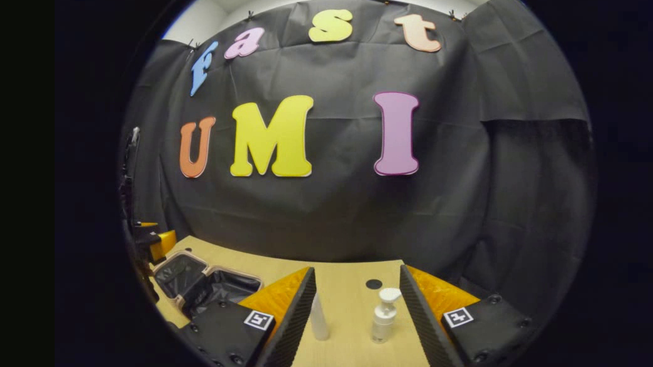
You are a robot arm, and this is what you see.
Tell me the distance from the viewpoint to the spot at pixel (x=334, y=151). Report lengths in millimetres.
About 649mm

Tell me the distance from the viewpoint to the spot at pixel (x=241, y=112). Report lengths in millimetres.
About 700mm

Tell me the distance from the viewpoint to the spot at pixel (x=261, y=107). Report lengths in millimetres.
About 693mm

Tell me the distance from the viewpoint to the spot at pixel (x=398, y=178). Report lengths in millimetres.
About 642mm

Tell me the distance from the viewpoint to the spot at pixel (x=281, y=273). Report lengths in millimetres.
About 626mm

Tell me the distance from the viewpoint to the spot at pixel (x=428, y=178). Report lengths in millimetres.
About 640mm

